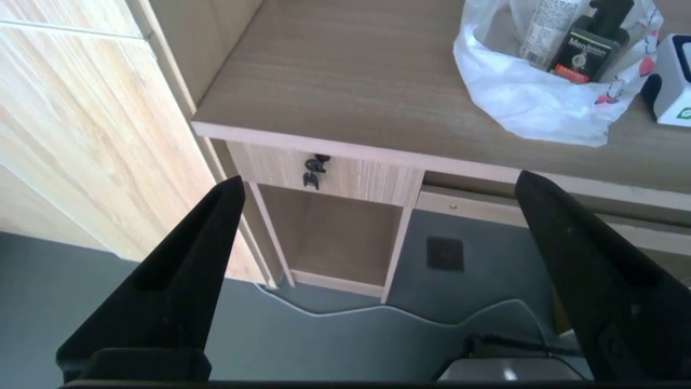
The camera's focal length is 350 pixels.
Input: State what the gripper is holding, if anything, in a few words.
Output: Nothing
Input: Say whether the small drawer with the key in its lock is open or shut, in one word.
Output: Shut
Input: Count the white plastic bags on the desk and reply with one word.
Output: One
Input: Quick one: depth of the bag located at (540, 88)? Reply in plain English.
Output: 41.1 cm from the camera.
